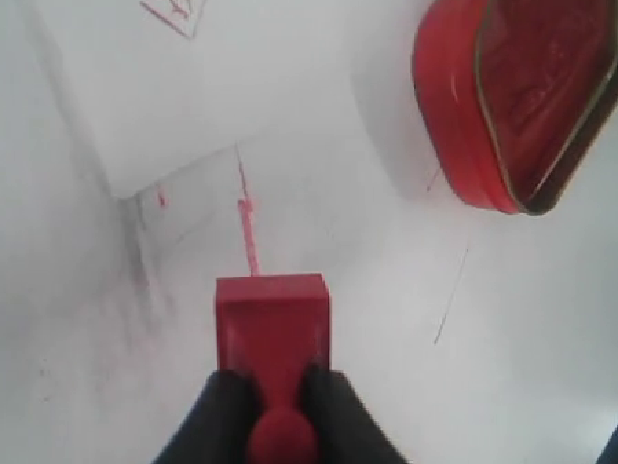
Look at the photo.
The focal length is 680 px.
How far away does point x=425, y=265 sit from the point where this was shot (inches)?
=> Close to 9.1 inches.
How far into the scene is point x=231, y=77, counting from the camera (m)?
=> Approximately 0.165 metres.
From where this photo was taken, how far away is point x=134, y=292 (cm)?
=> I'd say 14.9 centimetres.
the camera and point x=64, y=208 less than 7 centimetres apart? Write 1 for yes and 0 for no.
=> 0
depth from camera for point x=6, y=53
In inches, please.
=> The depth is 5.0 inches.
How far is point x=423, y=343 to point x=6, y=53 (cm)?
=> They're about 16.2 centimetres apart.
